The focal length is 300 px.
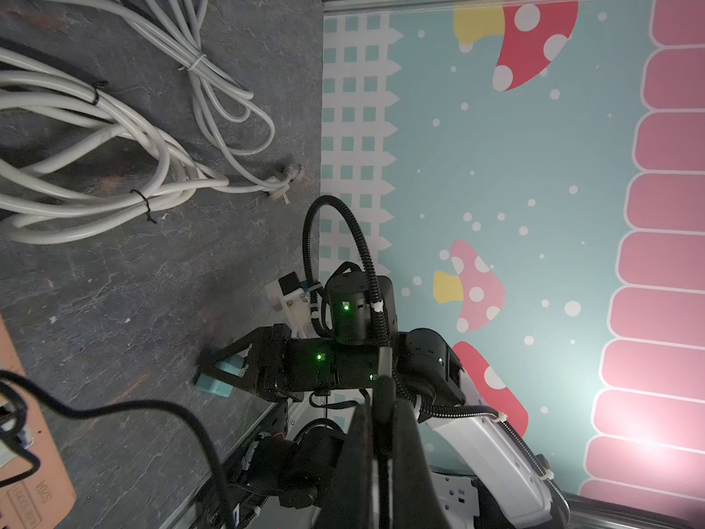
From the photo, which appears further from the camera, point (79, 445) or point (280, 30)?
point (280, 30)

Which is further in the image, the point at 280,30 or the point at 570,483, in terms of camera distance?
the point at 570,483

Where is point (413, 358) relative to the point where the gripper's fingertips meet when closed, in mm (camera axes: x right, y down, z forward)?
(59, 49, 230)

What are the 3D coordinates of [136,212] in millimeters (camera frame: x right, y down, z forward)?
(-157, -36, 233)

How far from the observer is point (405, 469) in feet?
0.22

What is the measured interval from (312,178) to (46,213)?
455mm

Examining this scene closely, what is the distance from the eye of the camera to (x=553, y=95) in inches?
21.30

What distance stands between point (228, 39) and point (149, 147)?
193mm

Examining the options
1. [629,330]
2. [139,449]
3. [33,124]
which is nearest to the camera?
[33,124]

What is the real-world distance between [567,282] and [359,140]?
1.756 feet

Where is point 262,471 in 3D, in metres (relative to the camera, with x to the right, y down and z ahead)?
(-0.124, 0.273, 0.438)

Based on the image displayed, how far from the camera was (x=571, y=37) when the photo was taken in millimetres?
521

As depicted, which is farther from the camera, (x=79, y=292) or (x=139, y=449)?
(x=139, y=449)

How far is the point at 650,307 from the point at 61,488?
85.0 cm

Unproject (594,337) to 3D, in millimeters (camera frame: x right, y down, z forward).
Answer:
(507, 142, 573)

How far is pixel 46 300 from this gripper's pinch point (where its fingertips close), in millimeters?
259

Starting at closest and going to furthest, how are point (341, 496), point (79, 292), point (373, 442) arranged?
point (341, 496)
point (373, 442)
point (79, 292)

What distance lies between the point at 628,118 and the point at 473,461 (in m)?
0.64

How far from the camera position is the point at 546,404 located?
62.4 centimetres

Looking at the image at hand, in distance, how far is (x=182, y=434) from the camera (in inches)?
13.88

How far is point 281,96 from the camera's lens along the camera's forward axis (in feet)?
1.59

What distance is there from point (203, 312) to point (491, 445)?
1.212 feet

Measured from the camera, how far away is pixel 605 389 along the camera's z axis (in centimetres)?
58.3

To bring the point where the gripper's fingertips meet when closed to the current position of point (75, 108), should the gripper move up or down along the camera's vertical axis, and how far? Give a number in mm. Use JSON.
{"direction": "up", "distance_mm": 147}

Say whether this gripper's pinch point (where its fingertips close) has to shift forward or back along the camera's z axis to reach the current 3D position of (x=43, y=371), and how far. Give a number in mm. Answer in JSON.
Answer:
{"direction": "forward", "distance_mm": 135}

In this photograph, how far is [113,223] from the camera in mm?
217

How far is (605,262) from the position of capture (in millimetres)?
546
